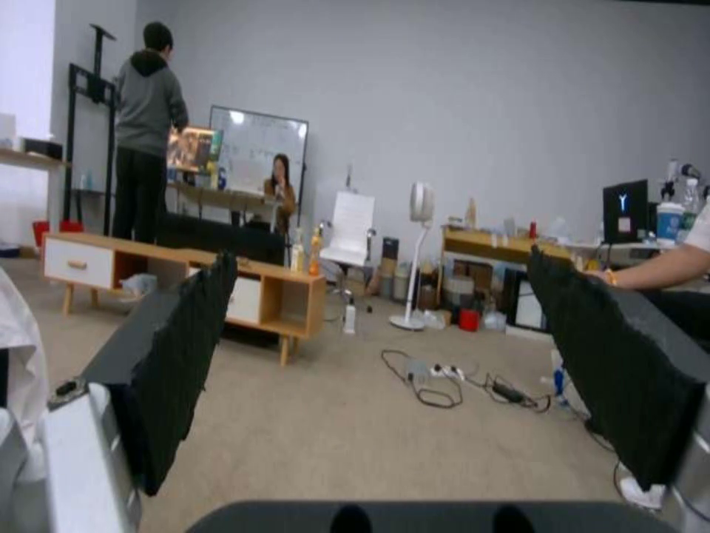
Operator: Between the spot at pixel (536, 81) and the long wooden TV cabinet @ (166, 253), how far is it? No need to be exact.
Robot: 450 cm
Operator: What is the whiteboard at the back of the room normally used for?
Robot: It is normally used for writing or drawing with erasable markers.
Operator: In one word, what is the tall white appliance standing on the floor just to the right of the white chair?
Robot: Fan
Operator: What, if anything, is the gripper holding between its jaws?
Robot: Nothing; the gripper is empty.
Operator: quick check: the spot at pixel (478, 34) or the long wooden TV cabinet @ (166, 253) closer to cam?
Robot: the long wooden TV cabinet @ (166, 253)
